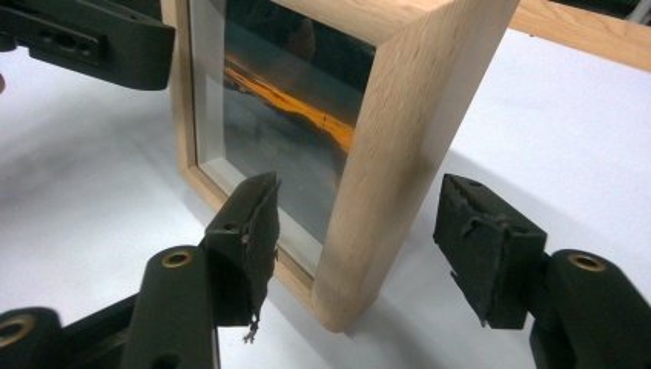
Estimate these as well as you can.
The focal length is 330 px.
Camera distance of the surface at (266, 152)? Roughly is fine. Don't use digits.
thirteen centimetres
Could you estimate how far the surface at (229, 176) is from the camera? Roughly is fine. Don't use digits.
sixteen centimetres
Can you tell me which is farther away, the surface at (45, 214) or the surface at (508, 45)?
the surface at (508, 45)
